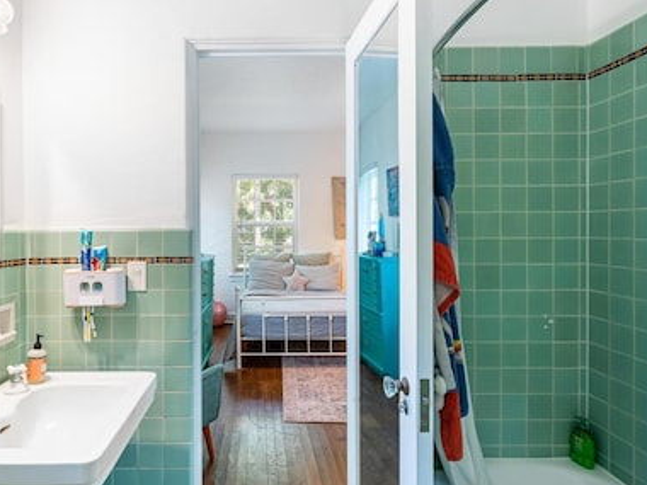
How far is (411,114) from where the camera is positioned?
1106mm

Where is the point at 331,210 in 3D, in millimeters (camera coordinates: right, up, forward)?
(51, 451, 6265)

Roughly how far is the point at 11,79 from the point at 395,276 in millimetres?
1574

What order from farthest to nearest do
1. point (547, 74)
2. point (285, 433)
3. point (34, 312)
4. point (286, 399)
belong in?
point (286, 399)
point (285, 433)
point (547, 74)
point (34, 312)

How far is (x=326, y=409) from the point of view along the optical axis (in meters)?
3.30

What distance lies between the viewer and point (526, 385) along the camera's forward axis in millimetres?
1917

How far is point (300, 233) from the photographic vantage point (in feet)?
20.5

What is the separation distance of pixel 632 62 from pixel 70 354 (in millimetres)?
2348

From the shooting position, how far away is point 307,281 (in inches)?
217

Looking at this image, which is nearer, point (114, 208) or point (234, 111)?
point (114, 208)

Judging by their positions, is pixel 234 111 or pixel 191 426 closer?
pixel 191 426

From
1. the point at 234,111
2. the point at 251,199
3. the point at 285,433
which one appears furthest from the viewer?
the point at 251,199

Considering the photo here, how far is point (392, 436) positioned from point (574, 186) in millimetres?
1246

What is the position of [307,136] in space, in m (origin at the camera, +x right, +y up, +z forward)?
(-0.28, 1.48, 6.24)

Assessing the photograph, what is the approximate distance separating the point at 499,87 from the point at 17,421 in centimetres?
212

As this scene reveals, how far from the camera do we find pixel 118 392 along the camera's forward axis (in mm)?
1473

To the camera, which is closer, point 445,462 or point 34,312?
point 445,462

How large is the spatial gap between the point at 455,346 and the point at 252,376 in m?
2.94

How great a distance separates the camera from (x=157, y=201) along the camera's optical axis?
170 centimetres

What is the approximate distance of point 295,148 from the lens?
20.4ft

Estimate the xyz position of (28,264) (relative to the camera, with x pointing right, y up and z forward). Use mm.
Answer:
(-1191, -90, 1621)

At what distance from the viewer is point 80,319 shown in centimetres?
165

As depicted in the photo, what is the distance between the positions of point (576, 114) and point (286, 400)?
261 cm
